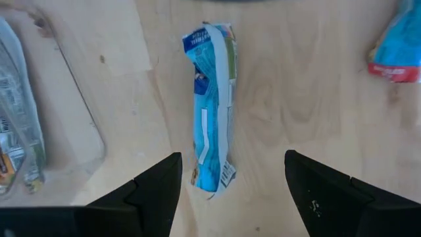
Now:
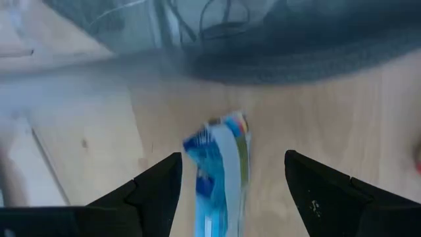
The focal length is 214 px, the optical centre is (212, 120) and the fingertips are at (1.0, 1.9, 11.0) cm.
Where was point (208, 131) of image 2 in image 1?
[202, 29]
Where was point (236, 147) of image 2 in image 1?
[225, 44]
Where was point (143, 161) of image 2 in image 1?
[151, 73]
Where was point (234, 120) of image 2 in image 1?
[223, 27]
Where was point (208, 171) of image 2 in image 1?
[203, 67]
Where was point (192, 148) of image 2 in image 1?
[190, 49]
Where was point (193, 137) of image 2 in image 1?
[190, 35]
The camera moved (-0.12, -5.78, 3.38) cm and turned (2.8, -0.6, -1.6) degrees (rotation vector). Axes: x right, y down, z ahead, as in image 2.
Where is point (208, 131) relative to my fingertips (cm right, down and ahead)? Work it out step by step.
Same point in image 1: (202, 29)
Lens distortion: small
Without the rotation = (202, 29) rotated by (-2.8, 0.6, 1.6) degrees = (207, 41)
Parallax in y = 41 - 131 = -90 px
Pixels from centre = 41 - 120 = -79 px
Depth = (focal length * move down - pixels from centre * move ahead) / parallax = (214 * (-5.78) - (-79) * 3.38) / (-90) = (-1236.92 - (-267.02)) / (-90) = -969.9 / (-90) = 10.8 cm
Right of the camera = (x - centre x) * depth / focal length = (208 - 212) * 10.8 / 214 = -0.2 cm
Down from the camera = (y - centre y) * depth / focal length = (131 - 120) * 10.8 / 214 = 0.6 cm
Offset = (right, down, depth) - fingertips = (-0.2, 0.6, 10.8) - (1.0, 1.9, 11.0) = (-1.2, -1.3, -0.2) cm
Is that point where the fingertips would close? maybe
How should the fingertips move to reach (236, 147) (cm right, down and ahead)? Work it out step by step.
Same point in image 1: (225, 44)
Lens distortion: small
Without the rotation = (225, 44) rotated by (-2.8, 0.6, 1.6) degrees = (229, 56)
Parallax in y = 56 - 147 = -91 px
Pixels from centre = 56 - 120 = -64 px
Depth = (focal length * move down - pixels from centre * move ahead) / parallax = (214 * (-5.78) - (-64) * 3.38) / (-91) = (-1236.92 - (-216.32)) / (-91) = -1020.6 / (-91) = 11.2 cm
Right of the camera = (x - centre x) * depth / focal length = (236 - 212) * 11.2 / 214 = 1.3 cm
Down from the camera = (y - centre y) * depth / focal length = (147 - 120) * 11.2 / 214 = 1.4 cm
Offset = (right, down, depth) - fingertips = (1.3, 1.4, 11.2) - (1.0, 1.9, 11.0) = (0.3, -0.5, 0.2) cm
Is that point where the fingertips would close? yes
